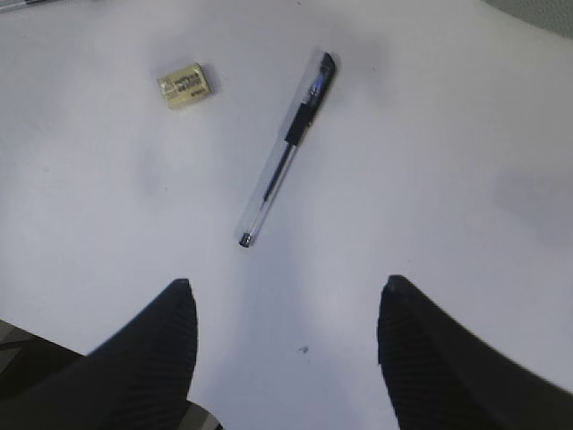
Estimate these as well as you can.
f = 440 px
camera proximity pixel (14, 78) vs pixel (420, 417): Pixel (420, 417)
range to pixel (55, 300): 34.1 centimeters
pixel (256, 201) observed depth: 32.9 centimeters
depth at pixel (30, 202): 33.5 centimeters
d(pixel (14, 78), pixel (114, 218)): 12.6 centimeters
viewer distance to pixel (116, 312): 34.0 centimeters
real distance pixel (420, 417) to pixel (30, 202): 33.4 centimeters
